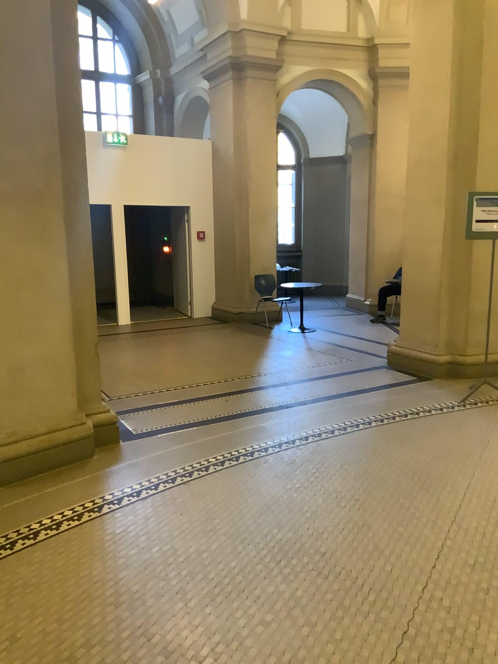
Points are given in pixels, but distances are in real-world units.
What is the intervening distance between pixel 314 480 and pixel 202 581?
115 cm

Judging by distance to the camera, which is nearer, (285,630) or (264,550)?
(285,630)

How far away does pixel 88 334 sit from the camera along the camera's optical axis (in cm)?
387

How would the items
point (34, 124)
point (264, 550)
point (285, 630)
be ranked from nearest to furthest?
point (285, 630), point (264, 550), point (34, 124)

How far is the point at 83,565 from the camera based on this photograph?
2529mm

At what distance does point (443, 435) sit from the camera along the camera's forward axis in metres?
4.03

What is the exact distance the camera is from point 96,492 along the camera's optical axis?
3.23 meters

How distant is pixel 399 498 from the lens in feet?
10.2

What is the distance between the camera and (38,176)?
340cm

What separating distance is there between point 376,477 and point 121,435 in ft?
6.13

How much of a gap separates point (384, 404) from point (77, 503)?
2674 mm

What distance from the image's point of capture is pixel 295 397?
4.95m

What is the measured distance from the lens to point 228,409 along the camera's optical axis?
4660 mm

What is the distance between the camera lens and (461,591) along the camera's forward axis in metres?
2.32

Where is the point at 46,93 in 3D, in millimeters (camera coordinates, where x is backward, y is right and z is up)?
(-3361, -1227, 1411)

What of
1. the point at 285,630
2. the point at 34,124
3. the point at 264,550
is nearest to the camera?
the point at 285,630

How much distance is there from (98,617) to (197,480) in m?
1.26

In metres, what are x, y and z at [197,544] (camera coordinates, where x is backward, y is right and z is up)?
(-2.69, -0.25, -1.07)

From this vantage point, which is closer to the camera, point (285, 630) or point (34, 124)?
point (285, 630)

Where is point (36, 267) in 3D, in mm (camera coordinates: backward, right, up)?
(-3461, -1329, 361)

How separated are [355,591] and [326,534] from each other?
0.44 meters

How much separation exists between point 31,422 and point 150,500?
1.00 meters
